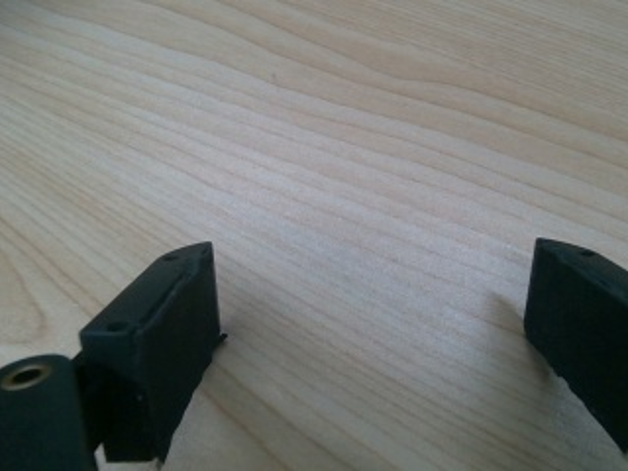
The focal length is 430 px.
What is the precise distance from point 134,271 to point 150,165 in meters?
0.04

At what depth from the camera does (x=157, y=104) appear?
0.14 meters

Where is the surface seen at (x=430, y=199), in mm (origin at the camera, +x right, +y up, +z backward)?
(34, 10, -121)

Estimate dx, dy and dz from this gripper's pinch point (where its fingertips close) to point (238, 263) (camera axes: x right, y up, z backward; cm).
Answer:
(-3.5, -0.1, -0.2)

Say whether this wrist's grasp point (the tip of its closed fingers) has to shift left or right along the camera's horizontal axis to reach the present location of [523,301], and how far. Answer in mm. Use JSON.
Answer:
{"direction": "right", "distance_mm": 38}

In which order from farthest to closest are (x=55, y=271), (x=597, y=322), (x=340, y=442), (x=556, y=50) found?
(x=556, y=50) → (x=55, y=271) → (x=340, y=442) → (x=597, y=322)

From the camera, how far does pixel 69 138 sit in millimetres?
138

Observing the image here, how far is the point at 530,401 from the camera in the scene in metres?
0.09

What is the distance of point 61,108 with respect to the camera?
0.475 ft

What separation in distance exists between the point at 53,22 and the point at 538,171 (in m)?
0.18

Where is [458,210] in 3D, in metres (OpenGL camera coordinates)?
(0.041, 0.007, -0.119)

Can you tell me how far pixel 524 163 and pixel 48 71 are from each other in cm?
16.4

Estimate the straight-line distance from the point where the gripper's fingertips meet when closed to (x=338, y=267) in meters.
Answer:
0.009

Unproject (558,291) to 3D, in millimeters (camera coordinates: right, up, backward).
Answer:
(46, -11, -77)

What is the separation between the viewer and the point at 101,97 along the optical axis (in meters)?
0.15

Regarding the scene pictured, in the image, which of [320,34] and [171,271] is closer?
[171,271]

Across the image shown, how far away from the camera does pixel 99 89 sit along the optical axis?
149 mm

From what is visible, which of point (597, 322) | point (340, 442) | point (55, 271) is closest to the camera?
point (597, 322)

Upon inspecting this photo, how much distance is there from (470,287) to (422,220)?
22 mm

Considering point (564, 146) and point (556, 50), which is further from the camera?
point (556, 50)

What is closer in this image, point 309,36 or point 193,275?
point 193,275

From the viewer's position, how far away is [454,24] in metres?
0.16

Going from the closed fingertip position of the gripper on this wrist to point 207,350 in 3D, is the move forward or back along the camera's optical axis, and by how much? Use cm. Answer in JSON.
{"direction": "back", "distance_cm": 1.7}

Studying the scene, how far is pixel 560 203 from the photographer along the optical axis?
0.12 m

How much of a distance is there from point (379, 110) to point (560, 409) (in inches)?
3.87

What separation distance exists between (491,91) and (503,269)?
0.07 meters

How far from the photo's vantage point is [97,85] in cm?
15.0
